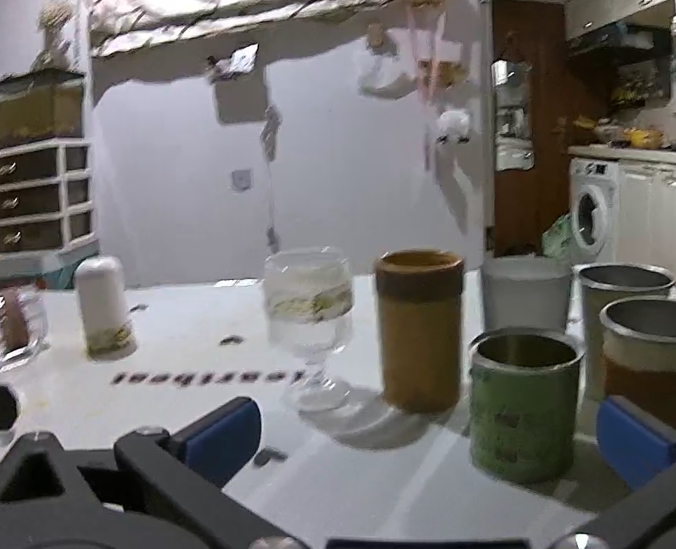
Q: Can you tell how far the spot at (577, 224) is from the camera?
A: The spot at (577, 224) is at a depth of 3.01 m.
Q: Report the point-to-point distance between the spot at (182, 269) and the spot at (406, 211).
A: The spot at (182, 269) and the spot at (406, 211) sit about 0.66 m from each other.
Q: I wonder if the spot at (182, 269) is further away from the camera than the spot at (602, 196). Reply YES or NO.
A: NO
Q: Estimate depth: the spot at (406, 211).
A: The camera is separated from the spot at (406, 211) by 1.38 m.
Q: For this image, determine the depth of the spot at (80, 31).
A: The spot at (80, 31) sits 1.30 m from the camera.
Q: Determine whether the spot at (29, 386) or the spot at (219, 252) is closer to the camera.
A: Of the two, the spot at (29, 386) and the spot at (219, 252), the one nearest the camera is the spot at (29, 386).
Q: Estimate the real-world distance between the spot at (80, 31) and the spot at (219, 252).
A: The actual distance between the spot at (80, 31) and the spot at (219, 252) is close to 0.81 m.
